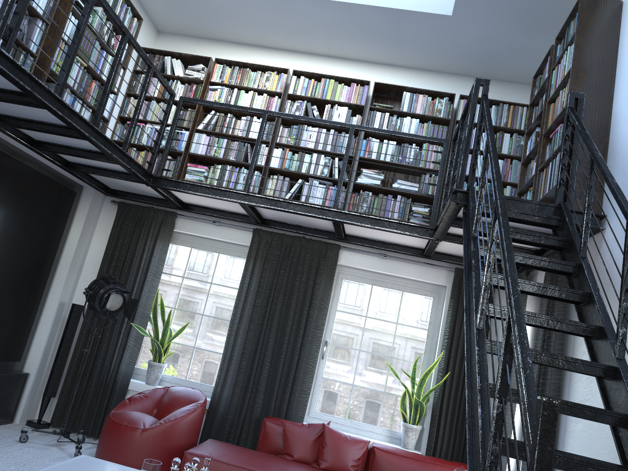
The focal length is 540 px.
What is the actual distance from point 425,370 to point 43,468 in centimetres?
343

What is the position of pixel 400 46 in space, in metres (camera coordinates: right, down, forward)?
(0.91, -1.76, 5.72)

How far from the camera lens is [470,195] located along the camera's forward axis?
132 inches

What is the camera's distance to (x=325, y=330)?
18.3 feet

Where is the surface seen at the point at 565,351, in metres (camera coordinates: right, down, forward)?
(1.71, 0.93, 3.69)

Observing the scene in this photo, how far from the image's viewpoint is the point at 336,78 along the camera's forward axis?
5.89m

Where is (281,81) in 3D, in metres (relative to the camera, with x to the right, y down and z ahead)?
(-0.35, -1.44, 5.93)

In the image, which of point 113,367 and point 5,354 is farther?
point 113,367

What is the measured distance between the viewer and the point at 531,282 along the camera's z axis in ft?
8.84

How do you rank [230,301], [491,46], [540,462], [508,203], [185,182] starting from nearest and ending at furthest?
[540,462]
[508,203]
[185,182]
[491,46]
[230,301]

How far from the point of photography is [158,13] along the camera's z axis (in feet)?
20.1

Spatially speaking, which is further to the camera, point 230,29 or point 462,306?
point 230,29

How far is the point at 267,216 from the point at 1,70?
118 inches

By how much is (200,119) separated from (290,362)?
276 centimetres

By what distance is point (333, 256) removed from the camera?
5.55 m

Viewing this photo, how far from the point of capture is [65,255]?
5.68 meters

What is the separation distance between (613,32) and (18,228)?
511 centimetres

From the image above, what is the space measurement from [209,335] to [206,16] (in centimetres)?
346

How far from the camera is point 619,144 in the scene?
3.42 meters

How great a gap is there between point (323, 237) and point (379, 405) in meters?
1.76

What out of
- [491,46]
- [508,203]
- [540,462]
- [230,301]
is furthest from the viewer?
[230,301]

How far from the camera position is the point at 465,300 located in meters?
2.75

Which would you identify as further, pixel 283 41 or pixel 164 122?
pixel 283 41
